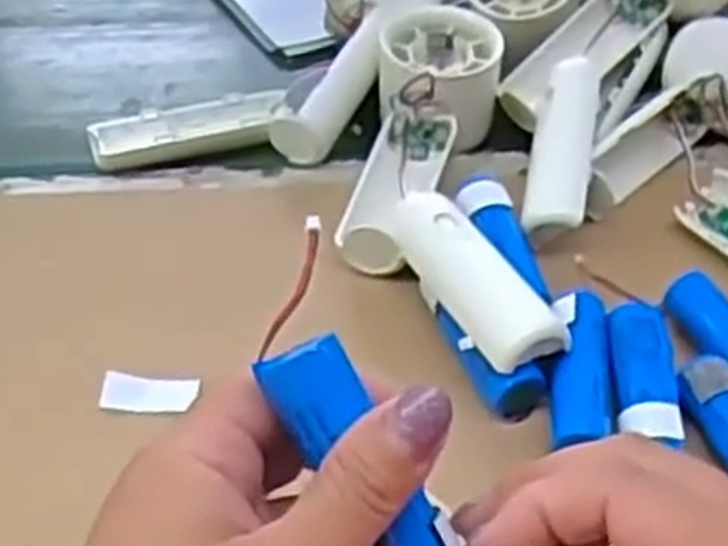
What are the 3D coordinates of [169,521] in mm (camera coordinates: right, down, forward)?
(-43, 55, 259)

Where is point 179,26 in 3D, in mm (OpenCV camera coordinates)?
(-101, -135, 638)

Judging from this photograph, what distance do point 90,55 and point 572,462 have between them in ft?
1.338

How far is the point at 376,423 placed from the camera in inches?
10.59

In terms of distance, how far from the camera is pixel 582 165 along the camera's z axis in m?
0.490

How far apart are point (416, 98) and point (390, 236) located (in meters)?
0.088

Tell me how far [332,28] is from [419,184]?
4.79 inches

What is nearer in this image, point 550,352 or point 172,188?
point 550,352

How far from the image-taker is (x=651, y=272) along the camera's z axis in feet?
1.582

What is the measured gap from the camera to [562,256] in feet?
1.632

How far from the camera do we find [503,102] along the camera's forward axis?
55.3 cm

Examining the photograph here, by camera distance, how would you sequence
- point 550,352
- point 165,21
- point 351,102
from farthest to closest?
1. point 165,21
2. point 351,102
3. point 550,352

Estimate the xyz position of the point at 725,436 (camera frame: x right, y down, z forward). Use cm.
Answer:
(13.3, 6.0, 41.5)

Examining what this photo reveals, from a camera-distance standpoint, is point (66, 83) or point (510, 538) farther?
point (66, 83)

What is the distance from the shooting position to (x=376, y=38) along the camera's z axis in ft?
1.776

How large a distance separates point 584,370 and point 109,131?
25.3cm

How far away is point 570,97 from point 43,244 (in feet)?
0.782

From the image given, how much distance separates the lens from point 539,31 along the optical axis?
1.862ft

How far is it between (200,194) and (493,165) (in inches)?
5.54

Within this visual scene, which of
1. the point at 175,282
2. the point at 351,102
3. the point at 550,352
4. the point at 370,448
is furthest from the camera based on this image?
the point at 351,102

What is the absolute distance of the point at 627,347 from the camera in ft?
1.440

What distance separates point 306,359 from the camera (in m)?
0.282

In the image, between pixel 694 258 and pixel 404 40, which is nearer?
pixel 694 258
